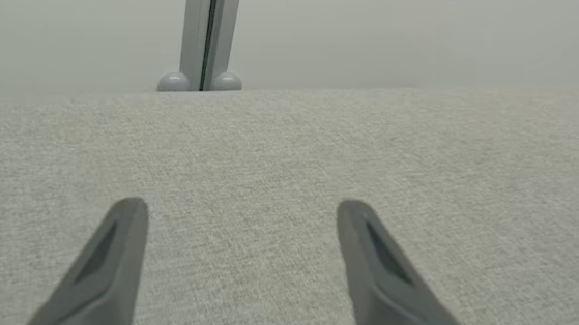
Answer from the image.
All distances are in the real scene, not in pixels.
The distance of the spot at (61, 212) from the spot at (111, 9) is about 41 cm.
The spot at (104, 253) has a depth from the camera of 9 cm.
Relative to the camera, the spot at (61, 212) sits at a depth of 20 cm.
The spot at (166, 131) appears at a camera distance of 27 cm.
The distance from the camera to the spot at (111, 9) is 55 cm.
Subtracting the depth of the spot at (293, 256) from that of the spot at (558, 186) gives 10 cm.
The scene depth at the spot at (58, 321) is 7 cm.
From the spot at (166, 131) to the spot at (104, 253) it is 19 cm.
